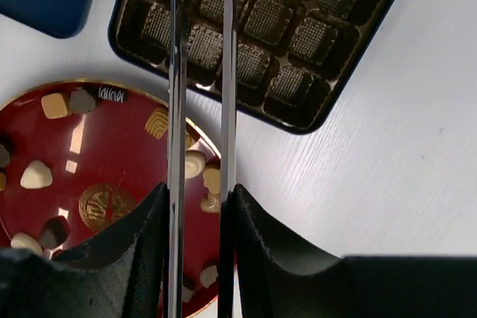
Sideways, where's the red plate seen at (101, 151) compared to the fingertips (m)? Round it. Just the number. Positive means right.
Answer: -0.11
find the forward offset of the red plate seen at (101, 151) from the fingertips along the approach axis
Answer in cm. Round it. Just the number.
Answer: 15
